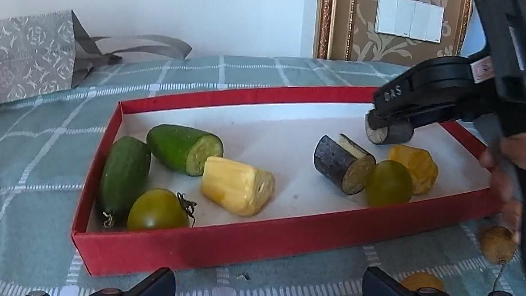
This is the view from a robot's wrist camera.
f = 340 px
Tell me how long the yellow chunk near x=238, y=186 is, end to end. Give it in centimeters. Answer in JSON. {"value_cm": 4.8}
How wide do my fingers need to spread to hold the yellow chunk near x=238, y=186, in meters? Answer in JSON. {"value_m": 0.032}
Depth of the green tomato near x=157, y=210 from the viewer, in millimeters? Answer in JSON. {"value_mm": 172}
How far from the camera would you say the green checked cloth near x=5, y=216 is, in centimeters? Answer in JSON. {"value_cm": 19.9}
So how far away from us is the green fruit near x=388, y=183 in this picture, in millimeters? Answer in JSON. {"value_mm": 212}
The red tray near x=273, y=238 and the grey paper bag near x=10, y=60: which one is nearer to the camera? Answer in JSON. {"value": "red tray"}
